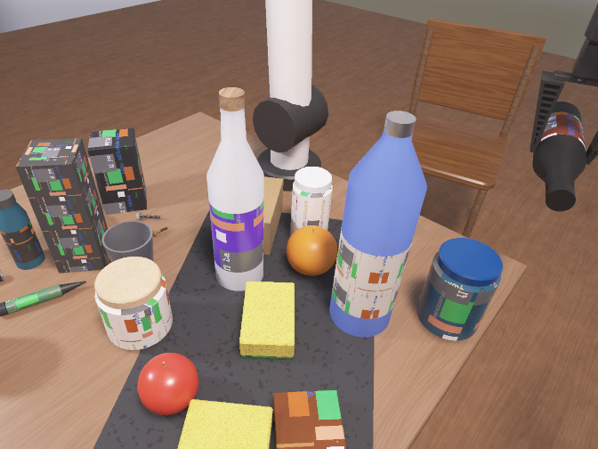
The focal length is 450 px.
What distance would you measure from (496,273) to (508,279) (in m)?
0.195

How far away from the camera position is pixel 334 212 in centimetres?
84.9

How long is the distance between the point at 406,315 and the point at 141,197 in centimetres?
50.0

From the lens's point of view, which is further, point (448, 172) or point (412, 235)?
point (448, 172)

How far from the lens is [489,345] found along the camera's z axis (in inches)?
63.71

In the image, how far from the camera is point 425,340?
633 mm

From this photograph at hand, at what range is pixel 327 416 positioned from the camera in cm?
51.3

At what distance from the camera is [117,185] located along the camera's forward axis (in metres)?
0.777

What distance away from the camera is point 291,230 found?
76.5 cm

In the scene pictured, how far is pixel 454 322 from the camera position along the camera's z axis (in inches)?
23.87

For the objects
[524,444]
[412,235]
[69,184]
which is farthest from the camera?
[524,444]

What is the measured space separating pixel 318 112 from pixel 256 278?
34.8cm

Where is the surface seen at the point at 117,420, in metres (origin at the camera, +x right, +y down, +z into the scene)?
(-0.214, 0.230, 0.517)

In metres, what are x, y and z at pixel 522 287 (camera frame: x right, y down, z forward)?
(0.901, 0.253, 1.849)

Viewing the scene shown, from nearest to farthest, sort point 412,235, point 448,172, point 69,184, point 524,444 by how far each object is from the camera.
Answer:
point 412,235 → point 69,184 → point 524,444 → point 448,172

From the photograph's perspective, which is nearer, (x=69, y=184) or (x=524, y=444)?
(x=69, y=184)

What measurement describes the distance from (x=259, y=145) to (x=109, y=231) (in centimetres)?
46.9

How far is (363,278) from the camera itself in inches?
22.04

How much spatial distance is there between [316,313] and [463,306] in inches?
7.91

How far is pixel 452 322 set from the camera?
23.90 inches

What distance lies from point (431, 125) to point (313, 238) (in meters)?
1.415

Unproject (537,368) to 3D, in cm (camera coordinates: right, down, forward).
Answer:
(80.5, 48.7, 155.6)

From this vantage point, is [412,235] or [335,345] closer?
[412,235]
